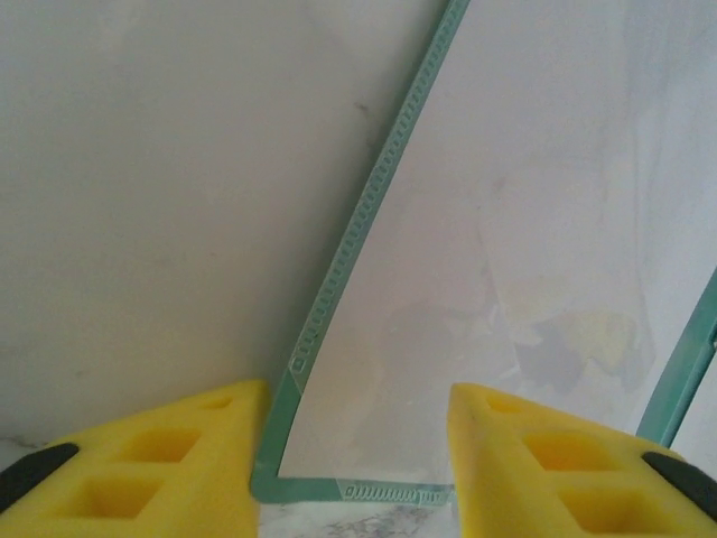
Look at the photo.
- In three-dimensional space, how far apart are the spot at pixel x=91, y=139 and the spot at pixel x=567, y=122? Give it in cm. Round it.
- ~12 centimetres
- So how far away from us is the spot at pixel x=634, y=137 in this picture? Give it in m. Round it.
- ~0.15 metres
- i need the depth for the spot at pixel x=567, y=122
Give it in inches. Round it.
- ~5 inches
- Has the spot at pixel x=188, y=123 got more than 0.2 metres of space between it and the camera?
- No
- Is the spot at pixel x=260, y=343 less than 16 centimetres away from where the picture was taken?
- Yes
